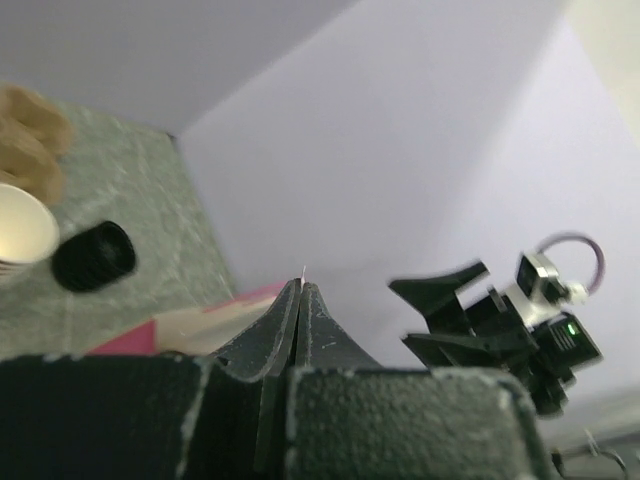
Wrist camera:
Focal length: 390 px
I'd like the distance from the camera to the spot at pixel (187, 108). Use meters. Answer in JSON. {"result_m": 0.949}
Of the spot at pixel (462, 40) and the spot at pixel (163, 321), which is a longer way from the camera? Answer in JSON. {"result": "spot at pixel (462, 40)"}
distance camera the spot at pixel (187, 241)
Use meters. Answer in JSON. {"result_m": 0.869}
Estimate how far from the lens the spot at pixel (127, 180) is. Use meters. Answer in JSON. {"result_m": 0.793}
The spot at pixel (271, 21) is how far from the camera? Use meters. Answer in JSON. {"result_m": 0.795}
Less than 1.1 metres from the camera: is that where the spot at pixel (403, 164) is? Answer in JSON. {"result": true}
